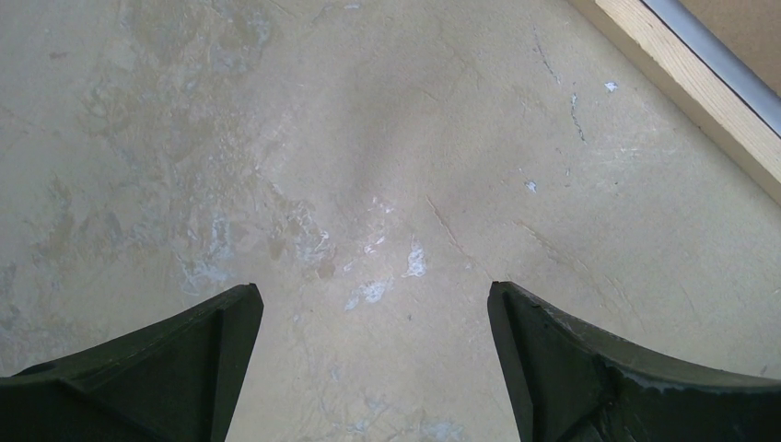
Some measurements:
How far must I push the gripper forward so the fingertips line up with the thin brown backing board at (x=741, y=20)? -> About 5.5 in along the axis.
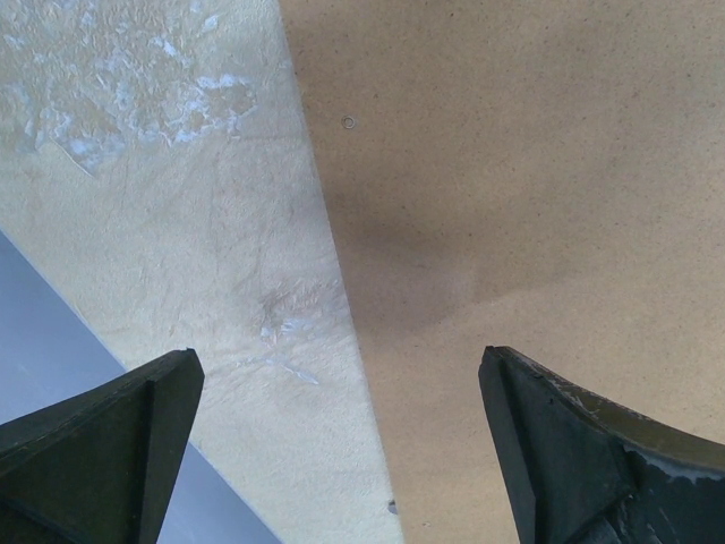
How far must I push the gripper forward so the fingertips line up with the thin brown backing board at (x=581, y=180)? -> About 1.5 in along the axis.
